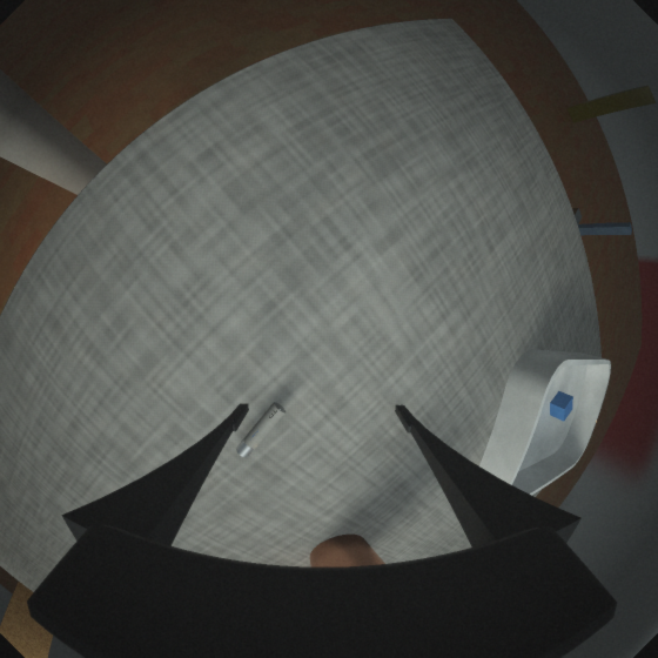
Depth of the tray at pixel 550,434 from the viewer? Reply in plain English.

Depth: 30.8 cm.

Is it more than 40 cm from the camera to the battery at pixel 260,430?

no

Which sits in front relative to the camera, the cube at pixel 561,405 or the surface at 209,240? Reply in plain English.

I'd say the surface at 209,240.

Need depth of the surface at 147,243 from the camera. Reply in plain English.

I'd estimate 13.8 cm.

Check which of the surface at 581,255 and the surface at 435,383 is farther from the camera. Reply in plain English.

That would be the surface at 581,255.

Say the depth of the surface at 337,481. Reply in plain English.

About 20.4 cm from the camera.

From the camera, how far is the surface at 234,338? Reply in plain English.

It's about 16.4 cm away.

